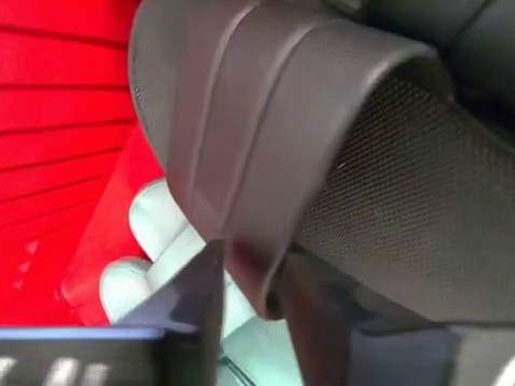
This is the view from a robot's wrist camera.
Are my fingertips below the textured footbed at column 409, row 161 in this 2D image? Yes.
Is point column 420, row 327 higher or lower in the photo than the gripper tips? Point column 420, row 327 is lower in the photo.
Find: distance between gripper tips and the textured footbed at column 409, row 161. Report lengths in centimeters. Around 6 cm to the textured footbed at column 409, row 161.
